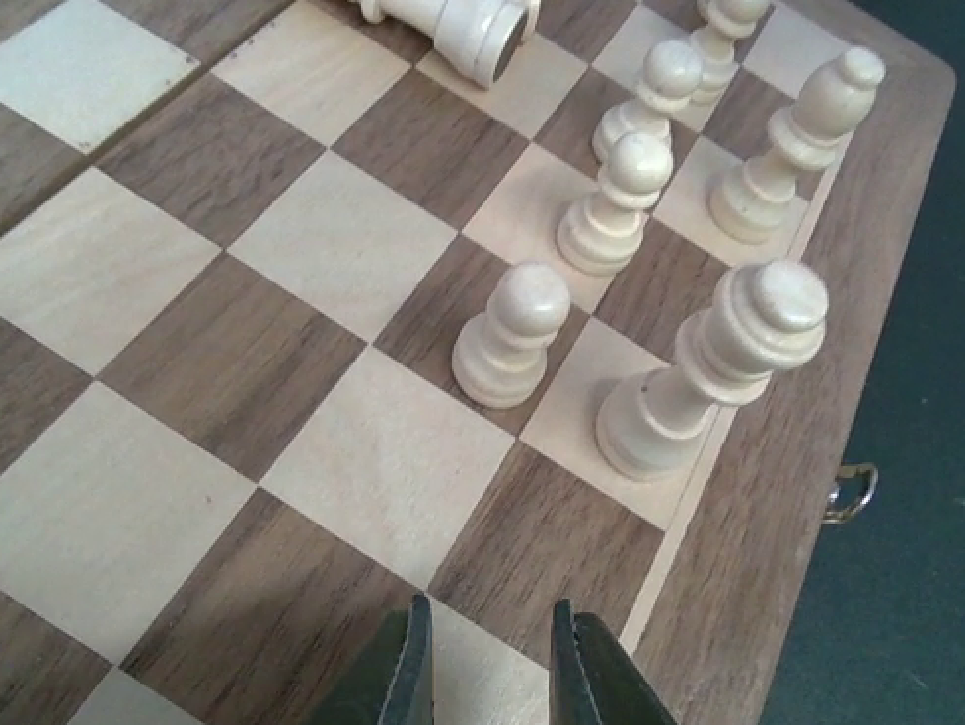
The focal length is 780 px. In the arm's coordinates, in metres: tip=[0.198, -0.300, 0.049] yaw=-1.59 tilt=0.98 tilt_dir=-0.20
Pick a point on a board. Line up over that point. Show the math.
Board: pixel (192, 216)
Spot straight below the gripper: (461, 679)
Offset right in the picture ≈ -0.051 m
Offset up in the picture ≈ 0.073 m
Picture right, in the arm's axes = (cos(yaw), sin(yaw)) = (cos(-1.59), sin(-1.59)) = (-0.019, -1.000)
Picture up, in the arm's axes = (-sin(yaw), cos(yaw)) = (1.000, -0.019)
Move = offset right · picture right + offset up · picture up = -0.051 · (-0.019, -1.000) + 0.073 · (1.000, -0.019) = (0.074, 0.050) m
New position = tip + move = (0.198, -0.300) + (0.074, 0.050) = (0.272, -0.250) m
Distance to move = √(0.074² + 0.050²) = 0.089 m
Lined up already (within 0.02 m)? 0.089 ≥ 0.02, so no
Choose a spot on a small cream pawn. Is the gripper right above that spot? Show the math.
Small cream pawn: pixel (602, 224)
Spot straight below the gripper: (461, 679)
Offset right in the picture ≈ 0.021 m
Offset up in the picture ≈ 0.078 m
Picture right, in the arm's axes = (cos(yaw), sin(yaw)) = (cos(-1.59), sin(-1.59)) = (-0.019, -1.000)
Picture up, in the arm's axes = (-sin(yaw), cos(yaw)) = (1.000, -0.019)
Move = offset right · picture right + offset up · picture up = 0.021 · (-0.019, -1.000) + 0.078 · (1.000, -0.019) = (0.078, -0.022) m
New position = tip + move = (0.198, -0.300) + (0.078, -0.022) = (0.276, -0.322) m
Distance to move = √(0.078² + (-0.022)²) = 0.081 m
Lined up (within 0.02 m)? 0.081 ≥ 0.02, so no
